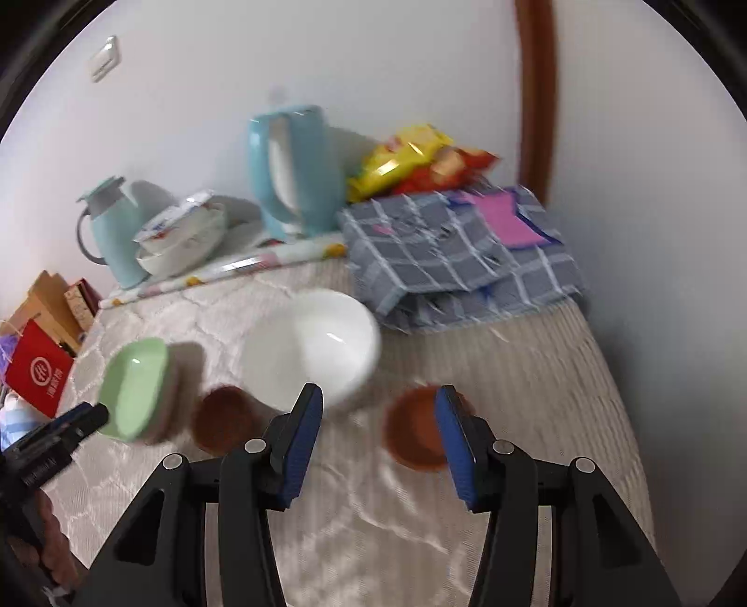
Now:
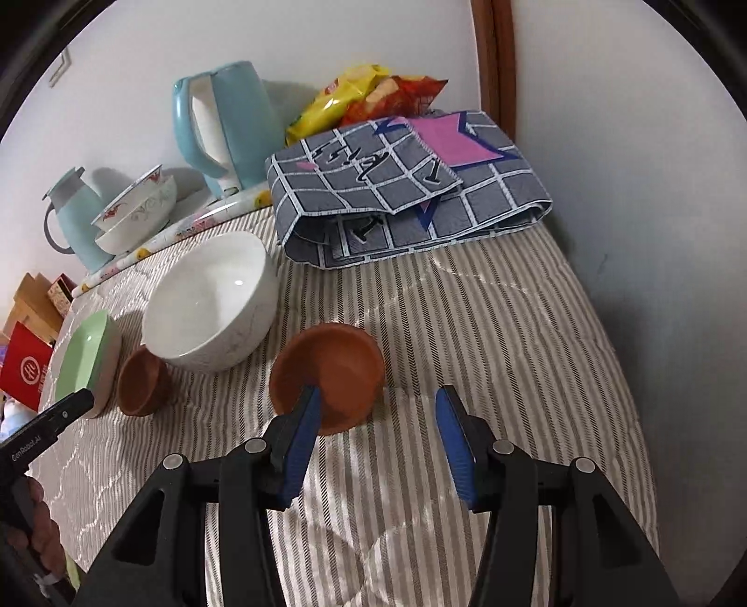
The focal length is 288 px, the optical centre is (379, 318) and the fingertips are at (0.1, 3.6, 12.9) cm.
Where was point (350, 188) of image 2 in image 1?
[429, 262]
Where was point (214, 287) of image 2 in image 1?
[306, 338]
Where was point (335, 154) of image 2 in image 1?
[407, 221]
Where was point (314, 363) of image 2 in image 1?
[412, 417]
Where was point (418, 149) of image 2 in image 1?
[482, 228]
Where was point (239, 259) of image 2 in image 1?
[335, 317]
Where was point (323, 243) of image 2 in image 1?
[407, 310]
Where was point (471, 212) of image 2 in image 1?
[524, 291]
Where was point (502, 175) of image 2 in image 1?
[548, 259]
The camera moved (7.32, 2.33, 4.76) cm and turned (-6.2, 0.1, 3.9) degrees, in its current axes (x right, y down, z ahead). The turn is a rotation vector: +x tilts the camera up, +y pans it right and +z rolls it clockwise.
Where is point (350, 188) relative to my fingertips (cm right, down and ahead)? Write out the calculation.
Same point in image 1: (429, 262)
Lens distortion: small
Corrected for the turn = (429, 262) rotated by (6.2, -0.1, -3.9) degrees = (425, 225)
Disparity in x = 425 - 350 = 75 px
Pixels from centre = 425 - 379 = 46 px
Depth = (focal length * move right - pixels from centre * move ahead) / disparity = (288 * 7.32 - 46 * 4.76) / 75 = (2108.16 - 218.96) / 75 = 1889.2 / 75 = 25.2 cm
Right of the camera ~ -2.7 cm
Down from the camera ~ -12.2 cm
From the fingertips = (right, down, depth) - fingertips = (-2.7, -12.2, 25.2) - (0.1, 3.6, 12.9) = (-2.8, -15.8, 12.3) cm
Between the fingers? no
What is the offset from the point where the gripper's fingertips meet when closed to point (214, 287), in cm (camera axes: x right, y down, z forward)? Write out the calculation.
Same point in image 1: (306, 338)
Lens distortion: too large to triangulate
Depth ~ 22.5 cm
Right of the camera ~ -14.7 cm
Down from the camera ~ -2.7 cm
From the fingertips = (right, down, depth) - fingertips = (-14.7, -2.7, 22.5) - (0.1, 3.6, 12.9) = (-14.8, -6.3, 9.6) cm
Between the fingers? no
